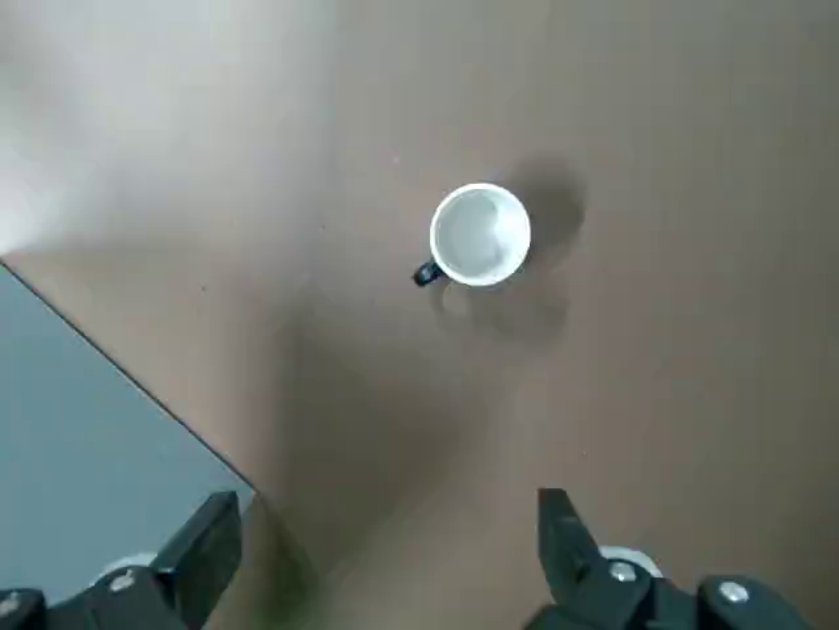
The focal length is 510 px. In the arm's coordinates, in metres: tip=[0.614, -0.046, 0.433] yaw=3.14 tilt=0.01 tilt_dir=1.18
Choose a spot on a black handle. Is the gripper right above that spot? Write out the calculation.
Black handle: at (429, 272)
Where the gripper would land: (416, 319)
Error right in the picture ≈ 0.015 m
Error up in the picture ≈ 0.056 m
Picture right, in the arm's axes = (cos(yaw), sin(yaw)) = (cos(3.14), sin(3.14)) = (-1.000, 0.002)
Picture up, in the arm's axes = (-sin(yaw), cos(yaw)) = (-0.002, -1.000)
Move = error right * picture right + error up * picture up = 0.015 * (-1.000, 0.002) + 0.056 * (-0.002, -1.000) = (-0.015, -0.056) m
Target = tip + move = (0.614, -0.046) + (-0.015, -0.056) = (0.599, -0.102) m
Length of the move = sqrt((-0.015)^2 + (-0.056)^2) = 0.058 m
Lined up (within 0.02 m)? 0.058 >= 0.02, so no
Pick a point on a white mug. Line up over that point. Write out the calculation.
White mug: at (479, 232)
Where the gripper would land: (416, 319)
Error right in the picture ≈ 0.071 m
Error up in the picture ≈ 0.096 m
Picture right, in the arm's axes = (cos(yaw), sin(yaw)) = (cos(3.14), sin(3.14)) = (-1.000, 0.002)
Picture up, in the arm's axes = (-sin(yaw), cos(yaw)) = (-0.002, -1.000)
Move = error right * picture right + error up * picture up = 0.071 * (-1.000, 0.002) + 0.096 * (-0.002, -1.000) = (-0.071, -0.096) m
Target = tip + move = (0.614, -0.046) + (-0.071, -0.096) = (0.543, -0.142) m
Length of the move = sqrt((-0.071)^2 + (-0.096)^2) = 0.119 m
Already lined up (within 0.02 m)? 0.119 >= 0.02, so no
